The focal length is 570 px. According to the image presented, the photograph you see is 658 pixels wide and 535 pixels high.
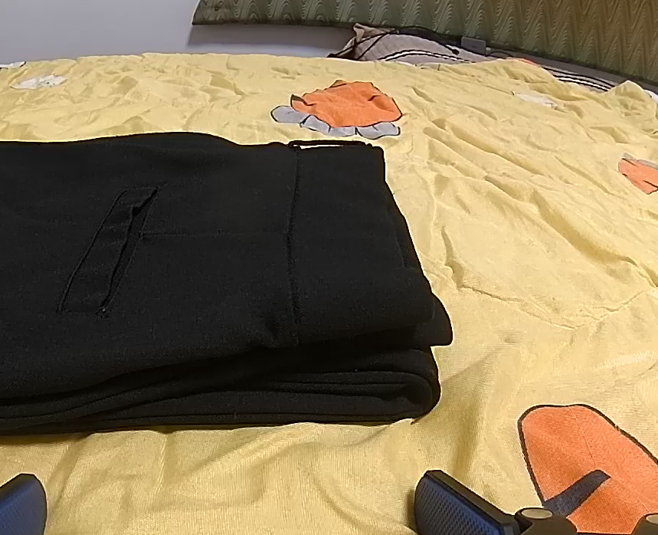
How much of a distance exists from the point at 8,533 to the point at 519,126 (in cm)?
49.1

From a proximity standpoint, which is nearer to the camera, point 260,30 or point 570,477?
point 570,477

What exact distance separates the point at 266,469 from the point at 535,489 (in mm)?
75

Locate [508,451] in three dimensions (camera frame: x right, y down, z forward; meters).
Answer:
(0.053, 0.051, 0.155)

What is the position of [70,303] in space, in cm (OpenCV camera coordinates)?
(-8.0, 1.0, 16.5)

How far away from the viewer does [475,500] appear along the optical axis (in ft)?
0.352

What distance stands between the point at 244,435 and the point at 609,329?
0.157 meters

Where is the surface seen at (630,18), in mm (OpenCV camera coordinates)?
(803, -664, 1250)

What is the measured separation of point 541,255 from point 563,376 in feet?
0.303

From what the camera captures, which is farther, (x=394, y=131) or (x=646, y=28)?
(x=646, y=28)

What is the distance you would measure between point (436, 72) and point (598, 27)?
0.899 m

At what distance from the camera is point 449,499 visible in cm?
11.8

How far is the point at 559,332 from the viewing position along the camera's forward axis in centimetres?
21.3

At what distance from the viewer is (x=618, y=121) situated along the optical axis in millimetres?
575

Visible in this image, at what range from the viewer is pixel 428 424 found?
0.546 feet

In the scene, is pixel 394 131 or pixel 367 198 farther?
pixel 394 131

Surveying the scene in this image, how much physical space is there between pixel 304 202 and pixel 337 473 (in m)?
0.112

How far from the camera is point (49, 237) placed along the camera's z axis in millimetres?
201

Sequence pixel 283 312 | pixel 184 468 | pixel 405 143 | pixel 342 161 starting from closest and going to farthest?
pixel 184 468 → pixel 283 312 → pixel 342 161 → pixel 405 143

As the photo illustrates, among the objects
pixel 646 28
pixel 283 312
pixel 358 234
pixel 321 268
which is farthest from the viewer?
pixel 646 28

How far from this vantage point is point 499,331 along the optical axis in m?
0.209

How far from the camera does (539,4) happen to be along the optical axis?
48.96 inches

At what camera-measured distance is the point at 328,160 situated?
0.847 ft
